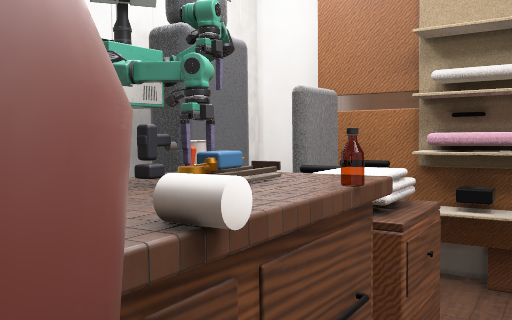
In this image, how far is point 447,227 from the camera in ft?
9.079

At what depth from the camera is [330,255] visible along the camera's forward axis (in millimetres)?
1014

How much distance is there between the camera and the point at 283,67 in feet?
11.721

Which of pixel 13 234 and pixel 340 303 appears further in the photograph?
pixel 340 303

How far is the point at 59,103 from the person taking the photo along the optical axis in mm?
124

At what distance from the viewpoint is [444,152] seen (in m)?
2.520

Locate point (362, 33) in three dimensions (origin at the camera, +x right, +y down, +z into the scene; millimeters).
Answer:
(674, -801, 2984)

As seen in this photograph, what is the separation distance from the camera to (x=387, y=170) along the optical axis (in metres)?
1.743

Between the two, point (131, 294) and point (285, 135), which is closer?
point (131, 294)

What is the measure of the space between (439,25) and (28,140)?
2918 mm

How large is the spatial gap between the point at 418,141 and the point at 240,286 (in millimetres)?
2333

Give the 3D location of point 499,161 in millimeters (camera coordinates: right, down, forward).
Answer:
(1329, 8, 2572)

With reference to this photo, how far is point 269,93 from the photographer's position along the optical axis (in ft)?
11.984

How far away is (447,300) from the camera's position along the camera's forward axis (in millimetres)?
2533

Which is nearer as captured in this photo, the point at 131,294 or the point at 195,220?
the point at 131,294

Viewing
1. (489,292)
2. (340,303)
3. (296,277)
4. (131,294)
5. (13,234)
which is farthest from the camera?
(489,292)

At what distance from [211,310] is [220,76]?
3.139 ft

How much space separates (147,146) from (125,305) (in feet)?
1.926

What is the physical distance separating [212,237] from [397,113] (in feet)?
8.144

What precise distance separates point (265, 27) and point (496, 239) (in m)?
2.187

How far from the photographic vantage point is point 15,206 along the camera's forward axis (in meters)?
0.112

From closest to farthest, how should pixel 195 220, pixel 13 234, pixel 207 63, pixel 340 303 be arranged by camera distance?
pixel 13 234
pixel 195 220
pixel 340 303
pixel 207 63

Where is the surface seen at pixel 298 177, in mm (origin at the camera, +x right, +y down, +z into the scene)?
(115, 47, 1275)
